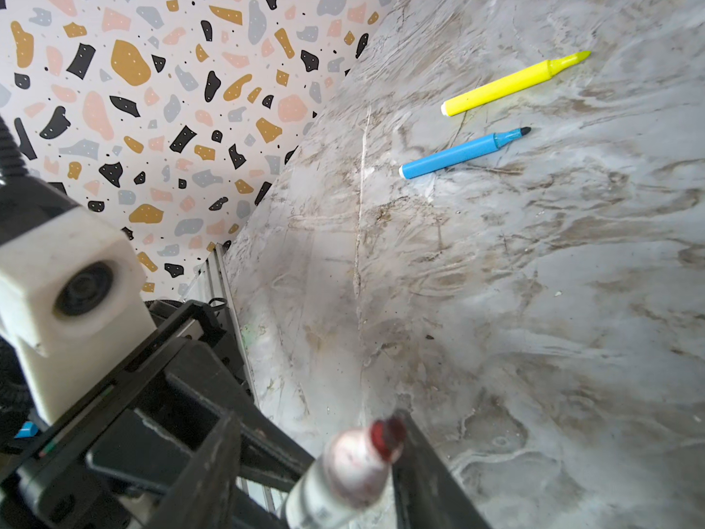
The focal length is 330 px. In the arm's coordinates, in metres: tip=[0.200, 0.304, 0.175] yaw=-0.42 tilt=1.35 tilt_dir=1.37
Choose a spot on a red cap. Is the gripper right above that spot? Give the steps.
Red cap: pixel (387, 431)
Spot straight below the gripper: (519, 501)
Offset right in the picture ≈ 0.032 m, after correcting for the viewing angle (in raw pixels, the point is left of the landing spot)
Offset up in the picture ≈ -0.010 m, after correcting for the viewing angle (in raw pixels, the point is above the landing spot)
Picture right, in the arm's axes = (cos(yaw), sin(yaw)) = (cos(-0.42), sin(-0.42)) = (0.913, -0.408)
Picture up, in the arm's axes = (-sin(yaw), cos(yaw)) = (0.408, 0.913)
Move = offset right × picture right + offset up × picture up = 0.032 × (0.913, -0.408) + (-0.010) × (0.408, 0.913) = (0.025, -0.022) m
Goal = tip + move = (0.200, 0.304) + (0.025, -0.022) = (0.225, 0.282) m
Distance to move = √(0.025² + (-0.022)²) = 0.033 m
Lined up (within 0.02 m)? 0.033 ≥ 0.02, so no
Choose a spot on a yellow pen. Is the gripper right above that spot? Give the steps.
Yellow pen: pixel (535, 74)
Spot straight below the gripper: (519, 501)
Offset right in the picture ≈ 0.140 m
Offset up in the picture ≈ 0.262 m
Picture right, in the arm's axes = (cos(yaw), sin(yaw)) = (cos(-0.42), sin(-0.42)) = (0.913, -0.408)
Picture up, in the arm's axes = (-sin(yaw), cos(yaw)) = (0.408, 0.913)
Move = offset right × picture right + offset up × picture up = 0.140 × (0.913, -0.408) + 0.262 × (0.408, 0.913) = (0.235, 0.182) m
Goal = tip + move = (0.200, 0.304) + (0.235, 0.182) = (0.435, 0.486) m
Distance to move = √(0.235² + 0.182²) = 0.297 m
Lined up (within 0.02 m)? 0.297 ≥ 0.02, so no
